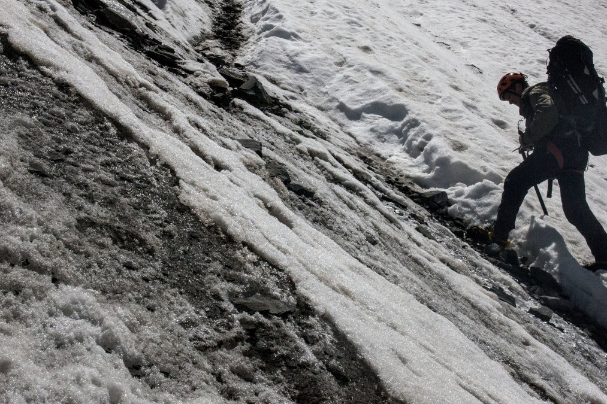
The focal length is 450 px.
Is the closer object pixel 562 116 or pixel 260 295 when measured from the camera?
pixel 260 295

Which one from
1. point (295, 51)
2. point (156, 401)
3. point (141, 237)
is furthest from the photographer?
point (295, 51)

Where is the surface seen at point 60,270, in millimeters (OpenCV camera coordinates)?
(-1164, 328, 2146)

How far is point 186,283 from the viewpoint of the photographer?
8.32 ft

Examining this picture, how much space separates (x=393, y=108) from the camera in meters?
8.71

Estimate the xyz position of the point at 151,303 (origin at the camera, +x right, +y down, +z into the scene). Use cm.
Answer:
(-79, 53, 231)

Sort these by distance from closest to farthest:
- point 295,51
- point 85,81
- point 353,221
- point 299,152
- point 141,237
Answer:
point 141,237, point 85,81, point 353,221, point 299,152, point 295,51

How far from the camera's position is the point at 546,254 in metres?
6.46

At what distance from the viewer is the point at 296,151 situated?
593 cm

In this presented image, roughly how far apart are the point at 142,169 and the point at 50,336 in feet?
5.10

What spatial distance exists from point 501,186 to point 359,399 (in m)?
5.94

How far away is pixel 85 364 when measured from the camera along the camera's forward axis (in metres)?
1.84

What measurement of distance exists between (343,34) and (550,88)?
590 cm

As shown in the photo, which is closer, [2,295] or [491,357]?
[2,295]

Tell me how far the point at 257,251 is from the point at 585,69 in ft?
19.5

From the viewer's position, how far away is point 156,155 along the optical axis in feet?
11.1

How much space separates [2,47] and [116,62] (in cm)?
124

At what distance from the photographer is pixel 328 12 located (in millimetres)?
12127

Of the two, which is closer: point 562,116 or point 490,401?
point 490,401

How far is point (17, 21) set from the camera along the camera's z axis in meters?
3.97

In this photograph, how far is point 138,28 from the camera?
648 cm

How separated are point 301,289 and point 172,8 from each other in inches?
312

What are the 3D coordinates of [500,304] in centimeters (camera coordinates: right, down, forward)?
(228, 119, 511)
